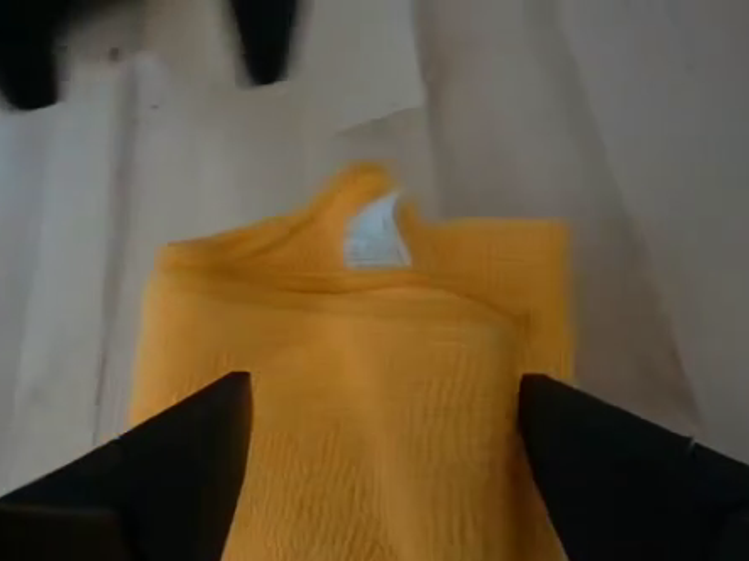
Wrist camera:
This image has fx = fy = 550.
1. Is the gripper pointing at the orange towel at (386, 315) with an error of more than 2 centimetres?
No.
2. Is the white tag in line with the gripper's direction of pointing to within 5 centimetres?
Yes.
